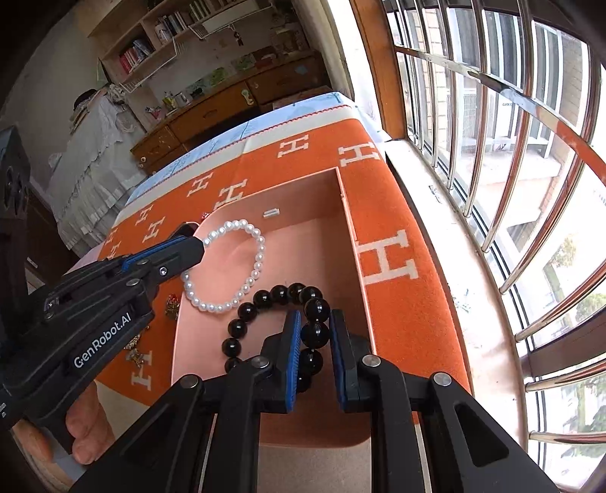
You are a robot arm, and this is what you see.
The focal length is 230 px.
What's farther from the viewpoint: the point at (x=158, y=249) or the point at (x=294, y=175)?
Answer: the point at (x=294, y=175)
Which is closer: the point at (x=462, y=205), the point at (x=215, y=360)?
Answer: the point at (x=215, y=360)
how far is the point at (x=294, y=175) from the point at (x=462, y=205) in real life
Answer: 537 mm
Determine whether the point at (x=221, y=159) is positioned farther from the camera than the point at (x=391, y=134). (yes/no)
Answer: no
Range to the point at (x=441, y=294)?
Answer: 143 mm
